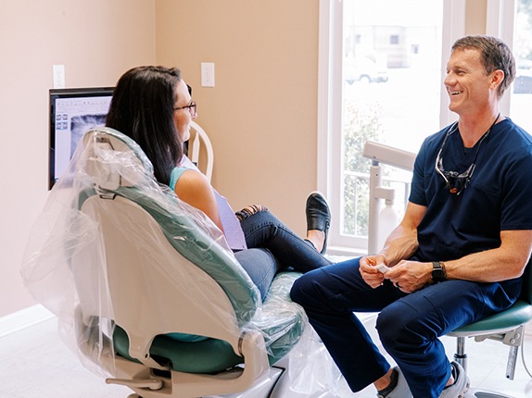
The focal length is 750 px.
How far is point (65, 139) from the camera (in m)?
2.848
